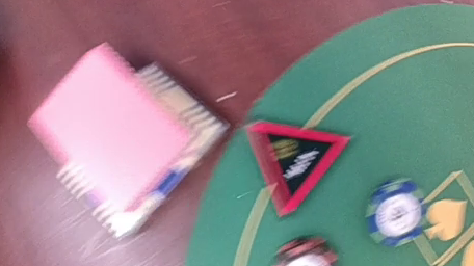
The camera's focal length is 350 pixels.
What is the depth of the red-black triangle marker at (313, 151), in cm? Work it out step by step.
Real size ≈ 6.0 cm
Edge pixels: (262, 171), (349, 137)
Size in pixels = √((349 - 262)² + (171 - 137)²) = 93 px
Distance from the camera = focal length × real size / size in pixels = 350 × 6.0 / 93 = 22.6 cm
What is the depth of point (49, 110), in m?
0.200
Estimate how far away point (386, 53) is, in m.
0.234
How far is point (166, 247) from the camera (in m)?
0.224
